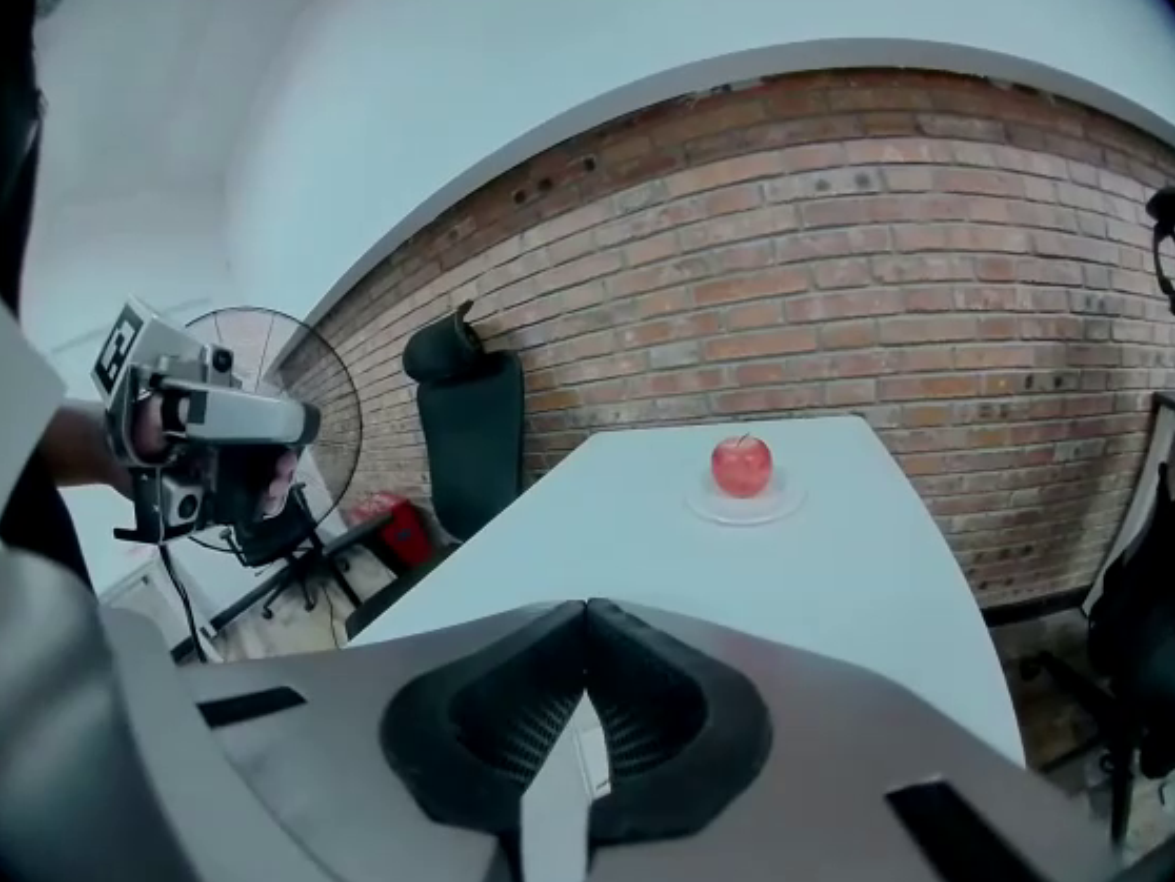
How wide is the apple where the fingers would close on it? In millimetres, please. About 74mm.
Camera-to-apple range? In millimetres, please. Close to 376mm.
